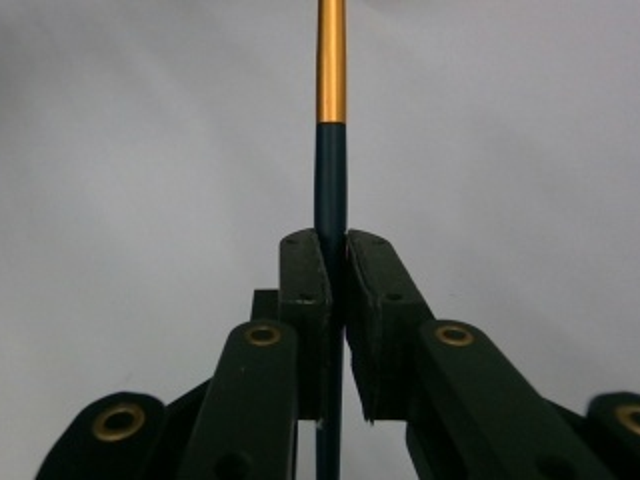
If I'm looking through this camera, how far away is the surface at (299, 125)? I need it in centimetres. It's 21.7 centimetres away.
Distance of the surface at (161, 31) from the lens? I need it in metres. It's about 0.257 metres away.
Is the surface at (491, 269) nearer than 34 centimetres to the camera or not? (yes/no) yes
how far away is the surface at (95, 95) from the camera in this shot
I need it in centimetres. Looks like 23.5 centimetres.
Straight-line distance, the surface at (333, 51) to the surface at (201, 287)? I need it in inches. Around 4.7 inches.
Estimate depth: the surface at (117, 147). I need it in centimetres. That's 21.6 centimetres.
